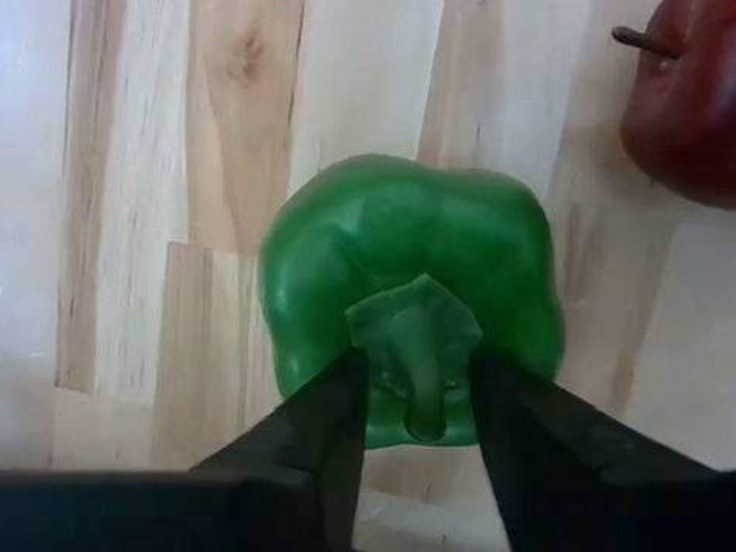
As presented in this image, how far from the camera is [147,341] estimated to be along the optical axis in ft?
0.65

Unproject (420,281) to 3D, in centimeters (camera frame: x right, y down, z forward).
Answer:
(1.1, 0.1, 10.3)

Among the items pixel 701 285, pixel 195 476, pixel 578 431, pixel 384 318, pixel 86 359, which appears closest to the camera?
pixel 195 476

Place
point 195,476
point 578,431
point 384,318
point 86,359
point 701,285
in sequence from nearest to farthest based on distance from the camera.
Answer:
point 195,476 < point 578,431 < point 384,318 < point 701,285 < point 86,359

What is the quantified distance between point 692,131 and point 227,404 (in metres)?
0.18

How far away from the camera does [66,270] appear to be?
0.20m

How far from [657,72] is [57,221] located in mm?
209

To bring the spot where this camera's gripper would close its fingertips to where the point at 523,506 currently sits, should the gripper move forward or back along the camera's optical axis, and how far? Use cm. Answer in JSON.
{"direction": "back", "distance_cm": 3.2}

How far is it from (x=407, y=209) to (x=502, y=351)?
3.5cm

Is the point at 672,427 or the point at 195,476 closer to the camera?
the point at 195,476

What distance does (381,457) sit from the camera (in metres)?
0.19

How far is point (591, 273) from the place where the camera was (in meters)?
0.17

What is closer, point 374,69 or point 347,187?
point 347,187

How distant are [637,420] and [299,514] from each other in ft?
0.55

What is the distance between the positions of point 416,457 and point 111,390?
127mm

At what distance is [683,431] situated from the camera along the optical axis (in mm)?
178

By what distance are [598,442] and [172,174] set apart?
168mm

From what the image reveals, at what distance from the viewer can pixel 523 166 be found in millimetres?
168

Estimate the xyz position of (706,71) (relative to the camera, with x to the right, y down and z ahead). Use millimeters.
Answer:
(78, -47, 112)

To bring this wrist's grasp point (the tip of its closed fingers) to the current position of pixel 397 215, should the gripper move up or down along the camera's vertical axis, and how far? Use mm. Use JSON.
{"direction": "up", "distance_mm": 32}

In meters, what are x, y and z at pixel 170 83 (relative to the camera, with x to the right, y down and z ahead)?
(-0.070, -0.069, 0.178)

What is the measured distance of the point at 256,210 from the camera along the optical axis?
0.18 meters

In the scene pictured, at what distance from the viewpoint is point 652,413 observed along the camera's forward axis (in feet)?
0.58

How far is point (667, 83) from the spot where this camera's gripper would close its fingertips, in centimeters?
9.4

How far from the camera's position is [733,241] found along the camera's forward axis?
164 mm

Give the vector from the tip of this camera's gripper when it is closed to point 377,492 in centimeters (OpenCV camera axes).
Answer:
(-0.8, 6.7, 8.8)
